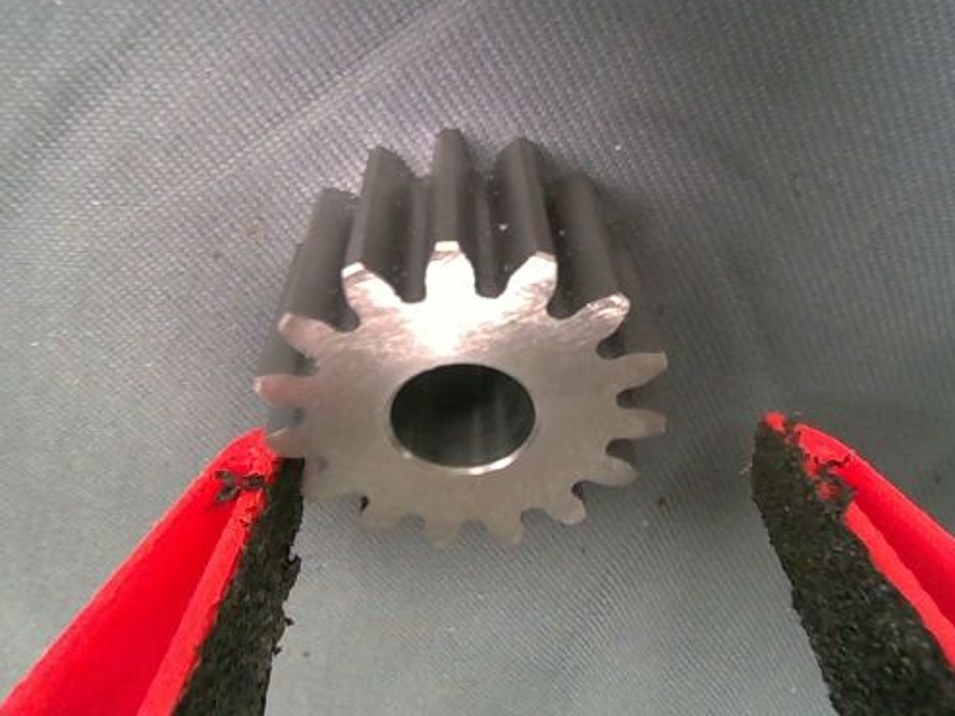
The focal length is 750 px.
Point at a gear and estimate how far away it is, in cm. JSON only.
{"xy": [462, 354], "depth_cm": 7.0}
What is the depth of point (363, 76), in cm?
8.0
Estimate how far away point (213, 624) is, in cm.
6.5
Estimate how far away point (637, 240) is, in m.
0.091
